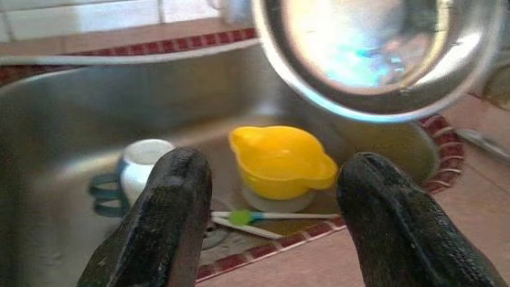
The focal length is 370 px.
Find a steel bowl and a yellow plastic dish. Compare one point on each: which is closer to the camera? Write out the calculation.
Steel bowl: pixel (379, 23), depth ≈ 23.2 cm
Yellow plastic dish: pixel (282, 162), depth ≈ 45.5 cm
Comparison: 23.2 < 45.5
Closer: steel bowl
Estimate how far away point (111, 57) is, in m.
0.439
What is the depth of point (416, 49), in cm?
23.0
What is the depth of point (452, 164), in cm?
29.1
